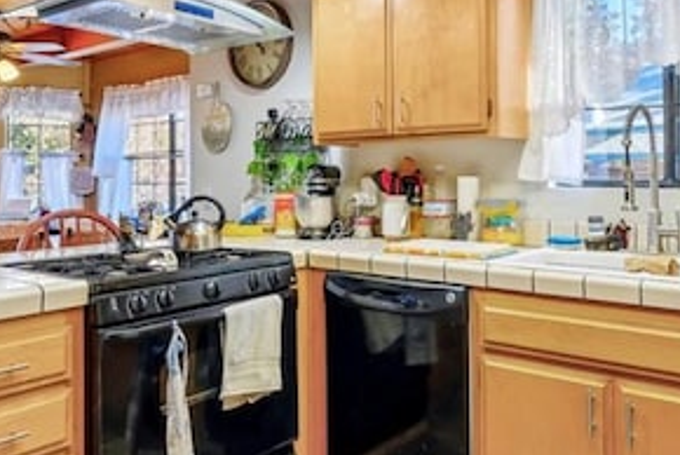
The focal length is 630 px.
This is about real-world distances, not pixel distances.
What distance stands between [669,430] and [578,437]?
0.26 meters

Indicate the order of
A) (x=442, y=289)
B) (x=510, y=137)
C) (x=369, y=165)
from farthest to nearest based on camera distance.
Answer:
(x=369, y=165)
(x=510, y=137)
(x=442, y=289)

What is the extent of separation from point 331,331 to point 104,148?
4339 millimetres

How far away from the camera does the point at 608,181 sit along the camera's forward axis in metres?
2.36

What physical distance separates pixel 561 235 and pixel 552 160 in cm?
30

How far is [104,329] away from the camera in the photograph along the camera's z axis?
5.85ft

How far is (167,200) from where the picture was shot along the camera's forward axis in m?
5.59

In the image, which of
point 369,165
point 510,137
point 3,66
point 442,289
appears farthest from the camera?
point 3,66

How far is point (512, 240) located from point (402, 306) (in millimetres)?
692

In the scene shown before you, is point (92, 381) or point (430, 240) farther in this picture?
point (430, 240)

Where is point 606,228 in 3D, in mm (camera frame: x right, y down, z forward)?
(1003, -1, 2271)

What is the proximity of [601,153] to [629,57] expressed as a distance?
1.27 feet

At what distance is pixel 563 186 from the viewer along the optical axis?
8.02 feet

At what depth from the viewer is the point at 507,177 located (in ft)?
8.61

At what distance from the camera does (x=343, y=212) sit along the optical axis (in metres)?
3.15

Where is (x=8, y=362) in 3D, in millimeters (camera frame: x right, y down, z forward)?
(-788, 315, 1648)

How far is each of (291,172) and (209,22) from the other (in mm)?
1154

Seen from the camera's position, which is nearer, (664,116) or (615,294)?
(615,294)

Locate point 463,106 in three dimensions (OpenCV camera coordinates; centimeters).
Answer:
(49, -48, 241)

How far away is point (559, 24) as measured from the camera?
7.77ft

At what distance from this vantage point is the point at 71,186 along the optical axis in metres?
6.23

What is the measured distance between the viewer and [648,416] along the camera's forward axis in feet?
5.37
